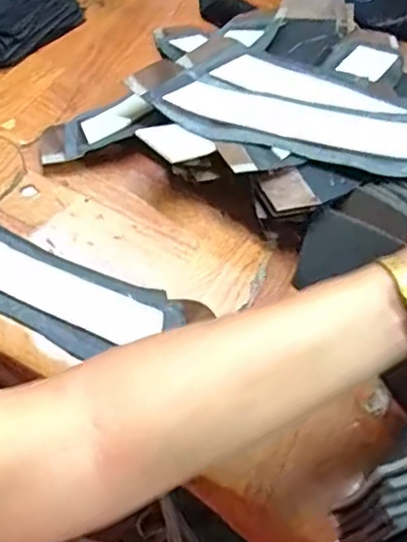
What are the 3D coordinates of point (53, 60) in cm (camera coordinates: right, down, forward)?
(-15.4, -21.7, 59.8)

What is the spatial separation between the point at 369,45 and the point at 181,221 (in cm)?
28.2

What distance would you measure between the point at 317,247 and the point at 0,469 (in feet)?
1.040

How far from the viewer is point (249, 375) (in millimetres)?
337

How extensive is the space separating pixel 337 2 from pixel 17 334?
0.492 metres

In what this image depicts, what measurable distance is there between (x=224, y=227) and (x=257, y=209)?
3.6cm

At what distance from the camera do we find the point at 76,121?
1.797ft

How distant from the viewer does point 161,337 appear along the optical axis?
13.80 inches

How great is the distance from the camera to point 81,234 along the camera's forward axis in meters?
0.492

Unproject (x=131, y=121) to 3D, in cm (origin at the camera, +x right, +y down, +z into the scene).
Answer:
(-6.5, -13.5, 53.8)

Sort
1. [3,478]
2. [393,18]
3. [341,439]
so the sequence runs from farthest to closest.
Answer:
1. [393,18]
2. [341,439]
3. [3,478]

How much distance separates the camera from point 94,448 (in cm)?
30.6

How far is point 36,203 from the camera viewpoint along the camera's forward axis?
0.505 metres

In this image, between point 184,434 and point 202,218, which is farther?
point 202,218

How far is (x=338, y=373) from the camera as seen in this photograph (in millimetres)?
353

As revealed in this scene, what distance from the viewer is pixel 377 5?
2.261ft

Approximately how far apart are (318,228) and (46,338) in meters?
0.230

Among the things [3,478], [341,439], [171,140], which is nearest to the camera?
[3,478]

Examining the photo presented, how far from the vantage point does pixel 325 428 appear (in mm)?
444

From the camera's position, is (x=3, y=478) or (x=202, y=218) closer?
(x=3, y=478)

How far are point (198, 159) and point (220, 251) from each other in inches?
3.11

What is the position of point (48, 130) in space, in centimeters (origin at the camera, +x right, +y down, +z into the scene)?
(-14.4, -12.9, 54.4)

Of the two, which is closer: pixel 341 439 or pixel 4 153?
pixel 341 439
